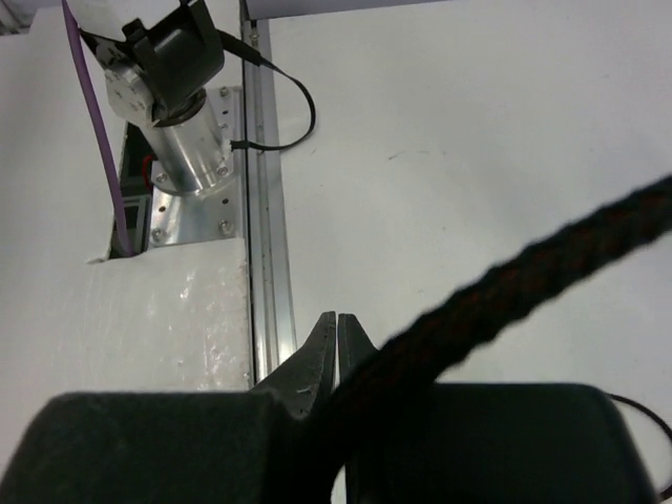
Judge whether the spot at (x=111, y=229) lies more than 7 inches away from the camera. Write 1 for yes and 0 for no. 1
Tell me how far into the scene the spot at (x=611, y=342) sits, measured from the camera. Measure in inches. I'd estimate 12.8 inches.
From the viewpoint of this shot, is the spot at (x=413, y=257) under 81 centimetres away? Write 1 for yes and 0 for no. 1
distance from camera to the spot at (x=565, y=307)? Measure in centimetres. The camera is 34.2 centimetres from the spot at (x=565, y=307).
